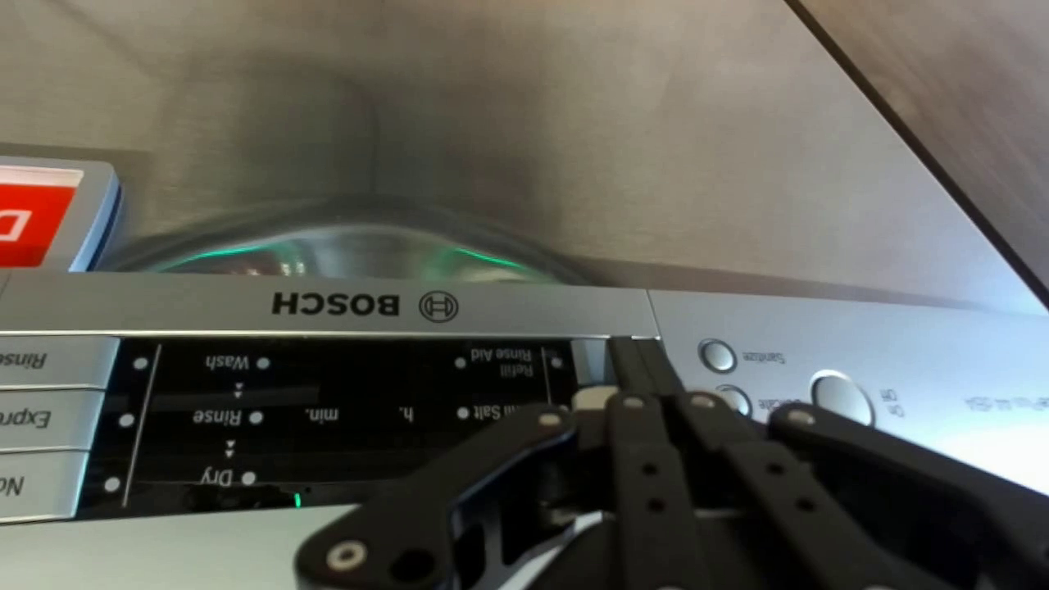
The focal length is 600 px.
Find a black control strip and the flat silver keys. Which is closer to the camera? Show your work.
Black control strip: pixel (352, 389), depth ≈ 16.0 cm
Flat silver keys: pixel (61, 419), depth ≈ 14.0 cm
Depths: 14.0 < 16.0
Answer: flat silver keys
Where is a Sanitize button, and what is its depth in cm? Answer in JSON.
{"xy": [718, 356], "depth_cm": 19.4}
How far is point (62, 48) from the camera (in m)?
0.239
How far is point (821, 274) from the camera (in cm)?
24.9
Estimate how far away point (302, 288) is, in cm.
17.4
